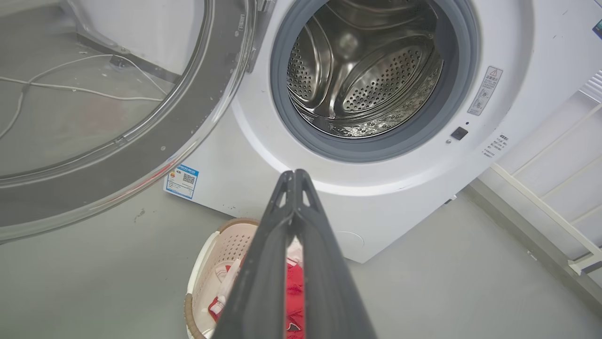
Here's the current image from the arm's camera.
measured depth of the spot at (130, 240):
19.9 inches
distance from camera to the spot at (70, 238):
18.1 inches
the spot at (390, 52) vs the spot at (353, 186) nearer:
the spot at (353, 186)
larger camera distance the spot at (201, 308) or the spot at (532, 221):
the spot at (532, 221)
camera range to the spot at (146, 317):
16.6 inches
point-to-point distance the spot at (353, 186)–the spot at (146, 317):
19.3 inches
